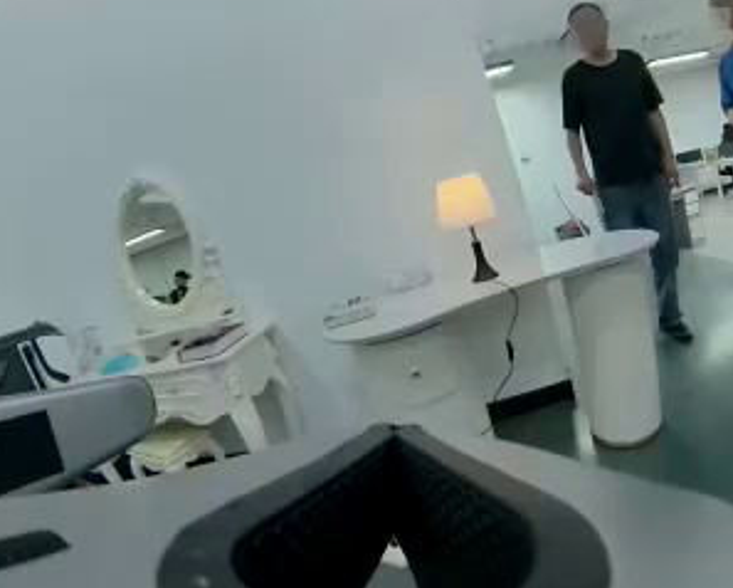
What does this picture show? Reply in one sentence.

A gripper's view of a bright room with a white vanity table and oval mirror, a white desk with a lit lamp, and a person standing nearby in a black T-shirt and jeans.

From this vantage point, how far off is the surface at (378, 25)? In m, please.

1.40 m

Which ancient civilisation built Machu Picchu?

The Inca built Machu Picchu.

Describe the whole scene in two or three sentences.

The tilted view shows a white-walled indoor space with an ornate white vanity and mirror on the left and a curved white desk holding a glowing lamp towards the right. A person in a black T-shirt and jeans stands behind the desk, and part of someone in blue shows at the right edge. Dark gripper parts fill the bottom of the foreground.

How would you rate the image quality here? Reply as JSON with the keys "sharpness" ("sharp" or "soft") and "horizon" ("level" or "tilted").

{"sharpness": "soft", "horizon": "tilted"}

